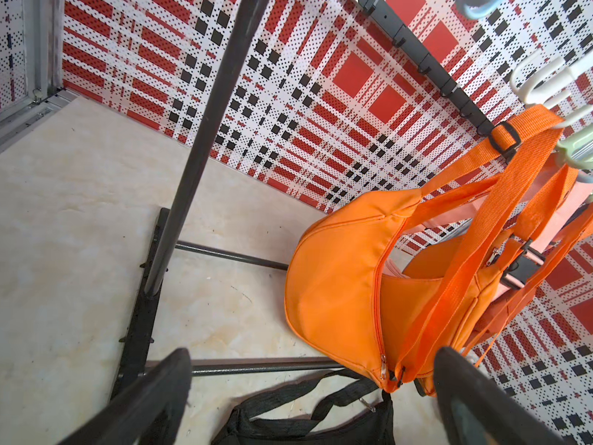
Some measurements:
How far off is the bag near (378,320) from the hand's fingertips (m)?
0.268 m
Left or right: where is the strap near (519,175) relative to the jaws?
right
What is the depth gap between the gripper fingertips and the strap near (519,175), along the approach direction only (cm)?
18.4 cm
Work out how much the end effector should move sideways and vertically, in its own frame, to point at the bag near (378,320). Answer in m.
right by 0.090 m; down by 0.176 m
